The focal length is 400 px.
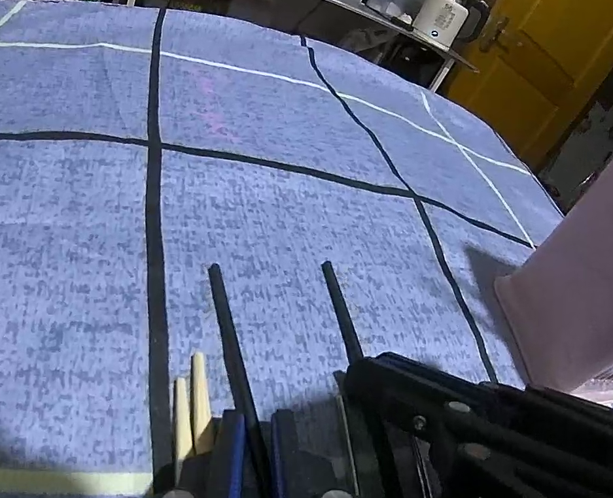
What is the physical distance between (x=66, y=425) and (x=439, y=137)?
0.43m

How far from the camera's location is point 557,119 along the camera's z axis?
1.65 metres

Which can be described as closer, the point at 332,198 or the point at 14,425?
the point at 14,425

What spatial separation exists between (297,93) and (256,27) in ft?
0.53

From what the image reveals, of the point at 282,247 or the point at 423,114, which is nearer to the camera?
the point at 282,247

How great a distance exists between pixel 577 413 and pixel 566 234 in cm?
13.3

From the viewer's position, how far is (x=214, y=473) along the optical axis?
0.256ft

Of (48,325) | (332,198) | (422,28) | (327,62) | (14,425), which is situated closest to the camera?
(14,425)

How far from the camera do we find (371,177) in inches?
10.20

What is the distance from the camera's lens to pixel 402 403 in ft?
0.39

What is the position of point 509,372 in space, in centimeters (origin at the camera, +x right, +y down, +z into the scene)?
(11.4, 6.2, 19.5)

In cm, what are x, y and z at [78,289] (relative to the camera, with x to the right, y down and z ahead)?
(-7.8, 1.2, 12.2)

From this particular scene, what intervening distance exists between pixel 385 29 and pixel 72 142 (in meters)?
1.42

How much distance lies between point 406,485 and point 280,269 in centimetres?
10.1

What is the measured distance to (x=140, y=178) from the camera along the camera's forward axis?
173mm

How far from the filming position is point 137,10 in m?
0.34

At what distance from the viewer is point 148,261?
144mm

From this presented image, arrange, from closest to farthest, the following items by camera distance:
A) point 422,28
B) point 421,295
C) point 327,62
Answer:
point 421,295 < point 327,62 < point 422,28

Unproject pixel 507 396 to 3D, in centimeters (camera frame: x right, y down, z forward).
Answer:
(7.5, 5.0, 12.7)

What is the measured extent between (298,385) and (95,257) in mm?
88

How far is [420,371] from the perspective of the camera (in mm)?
137

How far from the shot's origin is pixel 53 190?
14.6 cm

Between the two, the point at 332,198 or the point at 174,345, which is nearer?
the point at 174,345
